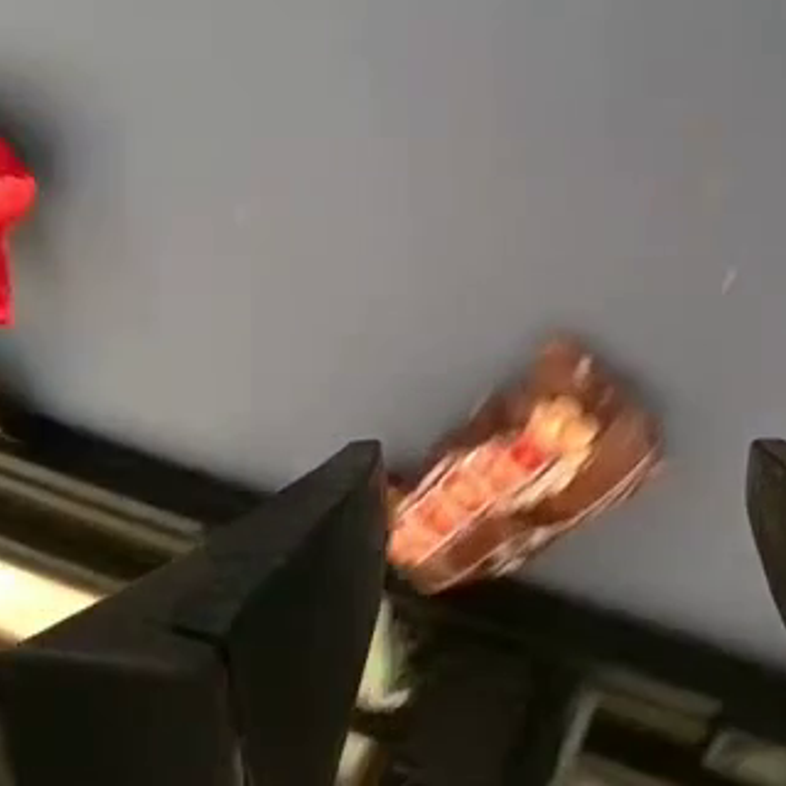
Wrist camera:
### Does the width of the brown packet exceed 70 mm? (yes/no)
no

